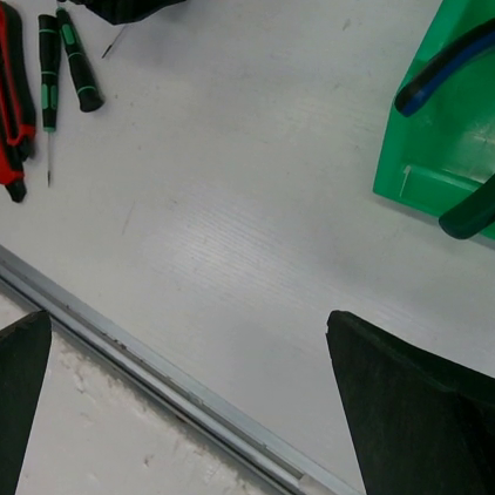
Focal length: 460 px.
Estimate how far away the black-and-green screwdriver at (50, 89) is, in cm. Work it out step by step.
Actual span ≈ 14.4 cm
Edge pixels: (50, 15), (50, 185)
Span in the image = 185 - 15 = 170 px
Distance = focal length × actual span / span in the image = 460 × 14.4 / 170 = 39.0 cm
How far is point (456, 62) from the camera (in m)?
0.18
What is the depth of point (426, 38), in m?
0.20
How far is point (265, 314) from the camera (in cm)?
31.8
